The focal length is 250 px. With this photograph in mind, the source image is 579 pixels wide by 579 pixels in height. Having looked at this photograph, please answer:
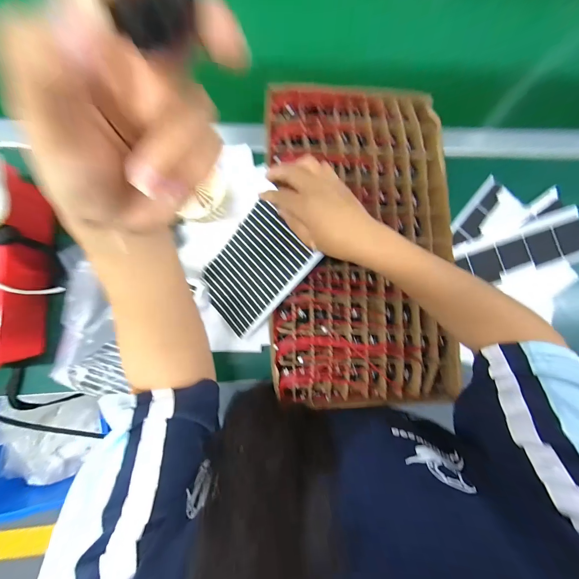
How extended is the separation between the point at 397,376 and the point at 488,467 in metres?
0.138

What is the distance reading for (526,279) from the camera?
1.385ft

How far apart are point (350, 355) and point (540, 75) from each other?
1255mm

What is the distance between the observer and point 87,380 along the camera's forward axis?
32.9 centimetres

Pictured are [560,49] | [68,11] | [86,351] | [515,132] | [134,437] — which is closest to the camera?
[68,11]

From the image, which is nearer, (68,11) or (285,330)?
(68,11)

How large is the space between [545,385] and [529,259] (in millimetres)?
290

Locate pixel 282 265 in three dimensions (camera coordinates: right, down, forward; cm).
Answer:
(-1.0, -3.1, 32.5)

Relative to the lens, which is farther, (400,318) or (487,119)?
(487,119)

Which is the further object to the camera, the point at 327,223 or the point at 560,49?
the point at 560,49

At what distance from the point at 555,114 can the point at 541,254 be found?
860 mm

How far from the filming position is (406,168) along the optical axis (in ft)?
1.194

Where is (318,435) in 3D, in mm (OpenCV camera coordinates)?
(30, 153, 265)

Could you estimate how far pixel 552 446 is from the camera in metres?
0.191

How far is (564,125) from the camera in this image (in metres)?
0.841

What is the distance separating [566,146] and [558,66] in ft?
0.815

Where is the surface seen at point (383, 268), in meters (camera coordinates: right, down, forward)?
(0.094, -0.022, 0.254)

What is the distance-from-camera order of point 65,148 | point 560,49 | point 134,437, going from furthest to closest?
point 560,49 → point 134,437 → point 65,148

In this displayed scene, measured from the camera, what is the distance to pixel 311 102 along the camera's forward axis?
1.193ft

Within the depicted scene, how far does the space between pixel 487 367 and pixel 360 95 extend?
38.0 cm

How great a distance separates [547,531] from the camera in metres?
0.164

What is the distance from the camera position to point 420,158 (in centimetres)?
36.3

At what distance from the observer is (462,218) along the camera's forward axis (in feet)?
1.351
